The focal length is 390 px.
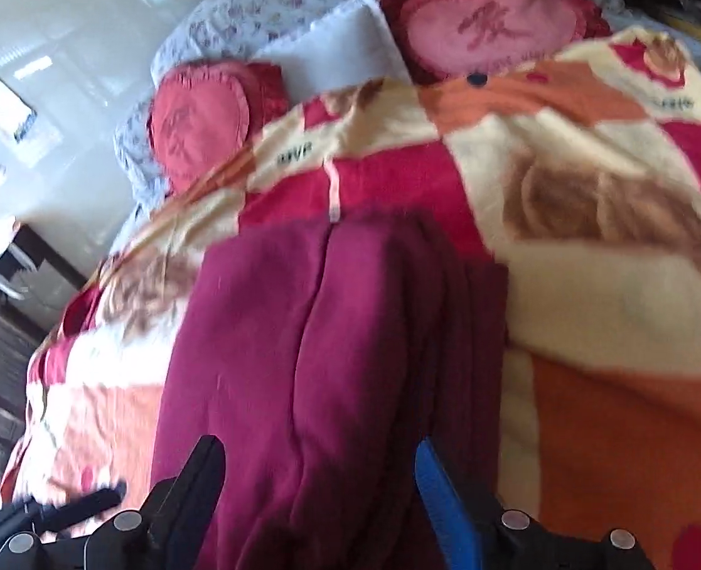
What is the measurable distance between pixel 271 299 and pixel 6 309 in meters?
2.646

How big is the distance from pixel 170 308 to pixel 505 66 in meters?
0.628

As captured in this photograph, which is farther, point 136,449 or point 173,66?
point 173,66

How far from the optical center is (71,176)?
127.2cm

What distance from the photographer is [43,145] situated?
3.749ft

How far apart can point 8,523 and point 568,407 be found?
32.6cm

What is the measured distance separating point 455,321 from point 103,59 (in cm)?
143.3

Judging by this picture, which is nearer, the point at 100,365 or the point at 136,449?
the point at 136,449

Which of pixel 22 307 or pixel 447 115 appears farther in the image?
pixel 22 307

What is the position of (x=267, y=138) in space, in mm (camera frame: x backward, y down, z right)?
(-515, -211, -113)

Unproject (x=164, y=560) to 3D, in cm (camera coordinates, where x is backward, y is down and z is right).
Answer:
(-5.4, 5.2, -3.6)

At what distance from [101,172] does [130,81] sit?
0.431m

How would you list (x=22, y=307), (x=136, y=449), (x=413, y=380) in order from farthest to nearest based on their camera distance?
(x=22, y=307), (x=136, y=449), (x=413, y=380)

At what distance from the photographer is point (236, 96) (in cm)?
61.5

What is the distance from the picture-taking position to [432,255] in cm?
19.3

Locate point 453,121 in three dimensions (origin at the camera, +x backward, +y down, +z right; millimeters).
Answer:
(-395, -184, 116)

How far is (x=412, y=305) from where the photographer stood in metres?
0.174

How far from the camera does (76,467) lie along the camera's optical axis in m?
0.333

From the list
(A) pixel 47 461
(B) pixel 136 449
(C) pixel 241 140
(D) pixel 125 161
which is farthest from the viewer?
(D) pixel 125 161

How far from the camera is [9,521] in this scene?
12.6 centimetres

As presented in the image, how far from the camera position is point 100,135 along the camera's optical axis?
1.171 m

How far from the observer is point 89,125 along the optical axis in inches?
44.61

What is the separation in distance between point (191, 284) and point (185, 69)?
58.1 cm
